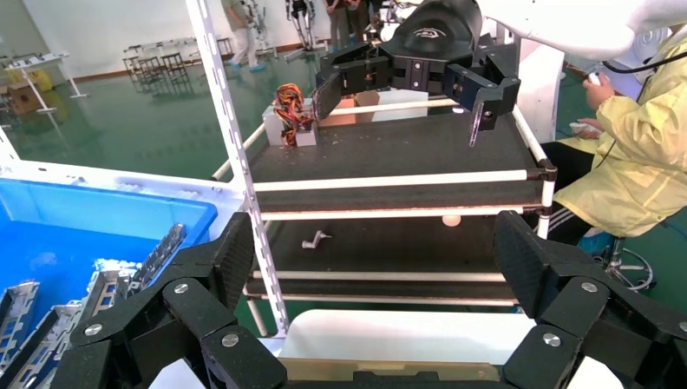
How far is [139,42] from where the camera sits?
235.16 inches

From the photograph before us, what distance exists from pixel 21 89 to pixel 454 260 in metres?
6.42

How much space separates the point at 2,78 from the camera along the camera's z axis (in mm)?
5143

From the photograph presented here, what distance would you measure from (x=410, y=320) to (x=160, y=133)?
4239mm

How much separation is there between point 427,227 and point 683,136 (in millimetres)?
871

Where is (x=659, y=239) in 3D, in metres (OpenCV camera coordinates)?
(1.810, 0.256, 2.100)

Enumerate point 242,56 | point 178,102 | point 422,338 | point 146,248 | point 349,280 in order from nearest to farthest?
point 146,248, point 422,338, point 349,280, point 178,102, point 242,56

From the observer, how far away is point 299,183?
46.06 inches

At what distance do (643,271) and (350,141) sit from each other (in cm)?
159.2

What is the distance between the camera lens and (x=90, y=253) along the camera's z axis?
529 mm

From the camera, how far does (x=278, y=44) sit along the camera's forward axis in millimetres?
6252

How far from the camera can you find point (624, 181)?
1240 mm

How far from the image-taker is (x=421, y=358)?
2.234 feet

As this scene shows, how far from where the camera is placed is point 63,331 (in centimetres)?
41.5

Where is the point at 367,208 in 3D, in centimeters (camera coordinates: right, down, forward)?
(7.3, 4.4, 115.2)

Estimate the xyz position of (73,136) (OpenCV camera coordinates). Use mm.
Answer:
(-2993, -638, 4221)

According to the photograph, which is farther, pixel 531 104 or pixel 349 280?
pixel 531 104

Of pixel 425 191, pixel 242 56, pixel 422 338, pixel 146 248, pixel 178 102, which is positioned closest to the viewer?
pixel 146 248

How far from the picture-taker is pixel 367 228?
5.320 ft

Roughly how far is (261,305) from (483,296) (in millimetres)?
887

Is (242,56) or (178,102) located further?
(242,56)

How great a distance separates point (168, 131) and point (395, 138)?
11.770ft

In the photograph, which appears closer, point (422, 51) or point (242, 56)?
point (422, 51)
